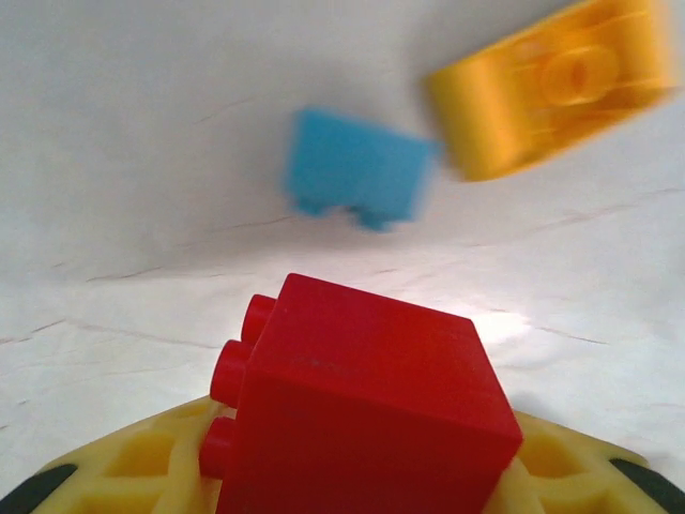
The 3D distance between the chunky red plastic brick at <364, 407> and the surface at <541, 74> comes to 9.3 centimetres.
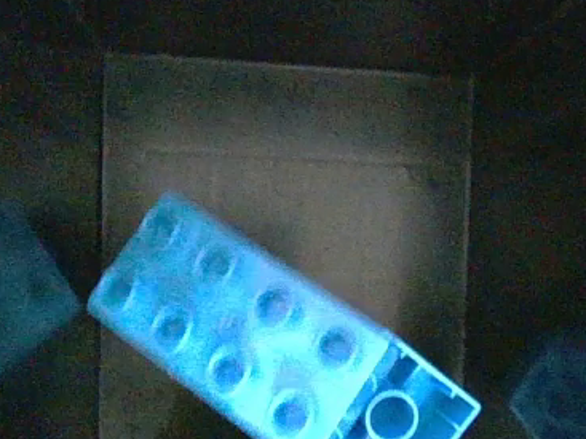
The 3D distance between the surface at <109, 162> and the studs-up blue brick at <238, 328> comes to 6.1 centimetres.
